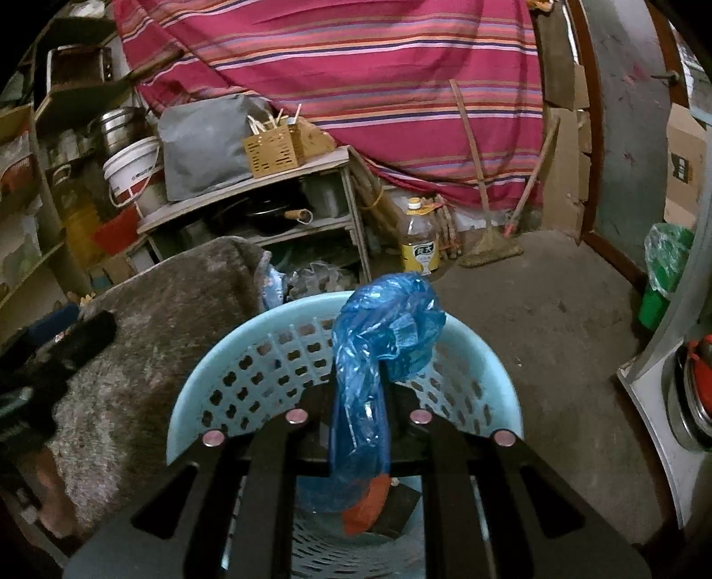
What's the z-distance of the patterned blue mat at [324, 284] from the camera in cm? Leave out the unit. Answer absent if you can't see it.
absent
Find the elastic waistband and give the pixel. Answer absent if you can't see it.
absent
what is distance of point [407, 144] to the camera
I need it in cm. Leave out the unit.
101.0
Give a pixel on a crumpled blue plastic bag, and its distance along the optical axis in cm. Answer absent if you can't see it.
[383, 339], 11.3 centimetres
